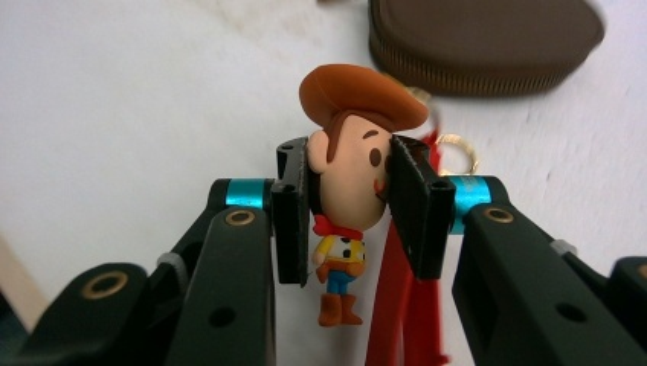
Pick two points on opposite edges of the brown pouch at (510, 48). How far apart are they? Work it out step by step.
Actual size ≈ 10.1 cm
Endpoints: (370, 48), (592, 48)
Size in pixels = 592 - 370 = 222 px
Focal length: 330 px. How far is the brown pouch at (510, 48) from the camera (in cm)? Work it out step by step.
Depth = focal length * actual size / size in pixels = 330 * 10.1 / 222 = 15.0 cm
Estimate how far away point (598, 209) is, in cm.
13.6
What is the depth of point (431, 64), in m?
0.150
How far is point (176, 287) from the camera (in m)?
0.066
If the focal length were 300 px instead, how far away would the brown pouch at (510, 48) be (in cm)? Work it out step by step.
Depth = focal length * actual size / size in pixels = 300 * 10.1 / 222 = 13.6 cm
